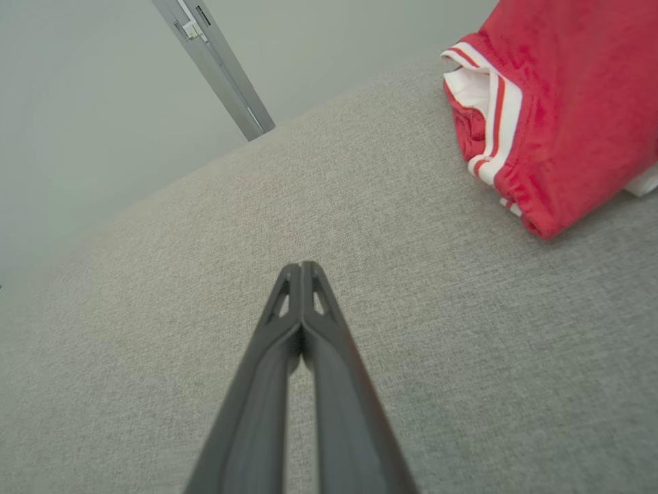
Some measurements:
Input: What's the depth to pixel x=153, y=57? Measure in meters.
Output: Approximately 0.605 m
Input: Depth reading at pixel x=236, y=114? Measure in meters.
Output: Approximately 0.709 m
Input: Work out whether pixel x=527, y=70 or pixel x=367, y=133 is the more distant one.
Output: Pixel x=367, y=133
